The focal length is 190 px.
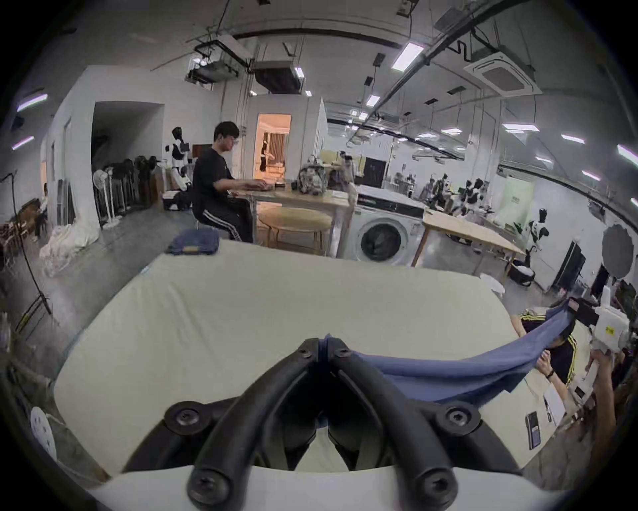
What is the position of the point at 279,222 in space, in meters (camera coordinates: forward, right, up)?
(1.731, -0.376, 0.314)

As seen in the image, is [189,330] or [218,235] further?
[218,235]

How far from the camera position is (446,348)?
54.6 cm

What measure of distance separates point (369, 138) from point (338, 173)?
9.510ft

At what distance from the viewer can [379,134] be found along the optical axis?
660.1 cm

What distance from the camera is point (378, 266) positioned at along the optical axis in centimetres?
100.3

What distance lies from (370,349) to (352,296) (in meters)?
0.257

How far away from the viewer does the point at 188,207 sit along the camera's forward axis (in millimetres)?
2844

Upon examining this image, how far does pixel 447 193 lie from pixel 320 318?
703.4 cm

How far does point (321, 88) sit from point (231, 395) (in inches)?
332.16

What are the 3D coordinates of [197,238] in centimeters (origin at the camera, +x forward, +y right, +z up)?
(88.0, -65.6, 9.4)

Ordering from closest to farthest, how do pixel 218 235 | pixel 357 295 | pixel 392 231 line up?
pixel 357 295
pixel 218 235
pixel 392 231

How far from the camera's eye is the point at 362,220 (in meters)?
1.439

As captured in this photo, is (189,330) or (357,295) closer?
(189,330)

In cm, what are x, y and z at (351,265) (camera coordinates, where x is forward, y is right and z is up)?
(98.1, 16.7, -4.9)

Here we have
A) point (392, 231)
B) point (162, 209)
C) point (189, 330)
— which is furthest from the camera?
point (162, 209)

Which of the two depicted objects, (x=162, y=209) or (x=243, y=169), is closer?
(x=162, y=209)

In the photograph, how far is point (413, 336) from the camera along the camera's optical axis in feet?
1.950

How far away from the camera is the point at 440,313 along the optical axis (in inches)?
28.12

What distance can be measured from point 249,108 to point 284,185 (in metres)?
5.482

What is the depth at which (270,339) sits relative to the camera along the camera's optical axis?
0.519 m

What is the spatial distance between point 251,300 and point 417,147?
28.725 feet

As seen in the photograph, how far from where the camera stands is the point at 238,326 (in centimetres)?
53.2
